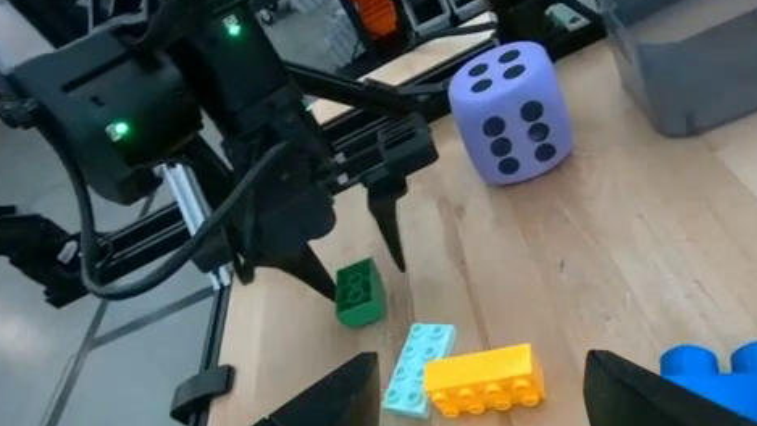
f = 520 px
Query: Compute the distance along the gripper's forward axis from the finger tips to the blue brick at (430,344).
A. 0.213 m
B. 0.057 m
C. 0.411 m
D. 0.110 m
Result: A
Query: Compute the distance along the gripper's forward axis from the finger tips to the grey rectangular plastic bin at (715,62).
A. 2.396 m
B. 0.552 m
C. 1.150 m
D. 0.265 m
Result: D
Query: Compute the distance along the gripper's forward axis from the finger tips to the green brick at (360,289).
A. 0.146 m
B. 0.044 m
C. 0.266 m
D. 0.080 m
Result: C
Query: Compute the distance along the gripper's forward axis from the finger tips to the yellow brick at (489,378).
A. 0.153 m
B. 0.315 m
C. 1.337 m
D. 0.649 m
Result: A
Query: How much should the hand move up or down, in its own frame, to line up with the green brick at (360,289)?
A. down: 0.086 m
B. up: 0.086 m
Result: A
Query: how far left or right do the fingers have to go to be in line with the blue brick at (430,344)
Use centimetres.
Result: Left: 1.1 cm
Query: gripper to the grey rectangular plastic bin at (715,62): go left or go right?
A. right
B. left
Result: A
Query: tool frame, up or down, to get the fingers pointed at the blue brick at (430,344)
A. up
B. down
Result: B
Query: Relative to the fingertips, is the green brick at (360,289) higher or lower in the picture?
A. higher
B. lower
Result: A
